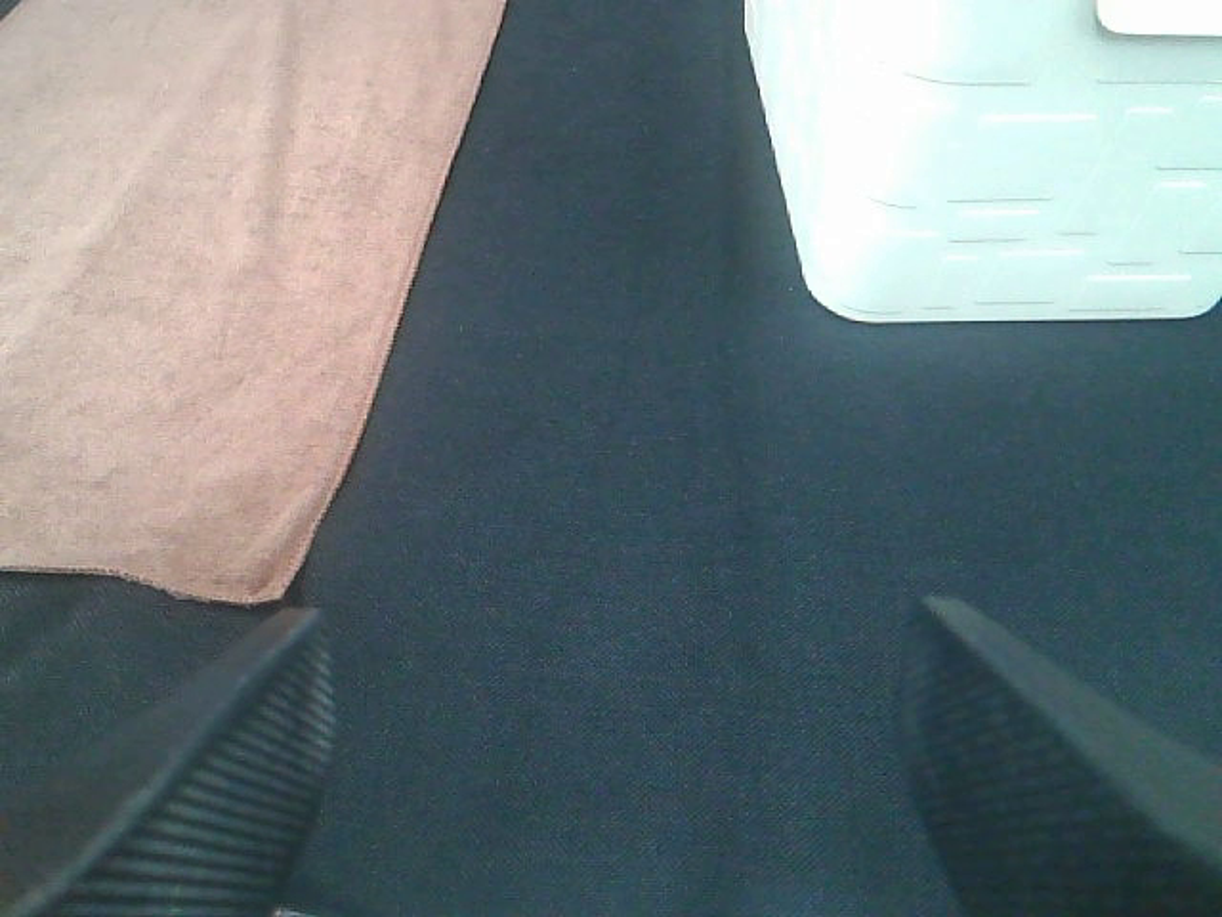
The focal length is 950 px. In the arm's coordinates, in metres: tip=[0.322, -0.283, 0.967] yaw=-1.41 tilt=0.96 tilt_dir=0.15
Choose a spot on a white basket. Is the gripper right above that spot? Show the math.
White basket: pixel (995, 161)
Where the gripper would land: (589, 914)
Offset right in the image ≈ 0.162 m
Offset up in the image ≈ 0.260 m
Image right, in the arm's axes = (cos(yaw), sin(yaw)) = (cos(-1.41), sin(-1.41)) = (0.160, -0.987)
Image up, in the arm's axes = (-sin(yaw), cos(yaw)) = (0.987, 0.160)
Move = offset right · image right + offset up · image up = 0.162 · (0.160, -0.987) + 0.260 · (0.987, 0.160) = (0.283, -0.118) m
Goal = tip + move = (0.322, -0.283) + (0.283, -0.118) = (0.605, -0.401) m
Distance to move = √(0.283² + (-0.118)²) = 0.307 m
Lined up (within 0.02 m)? 0.307 ≥ 0.02, so no
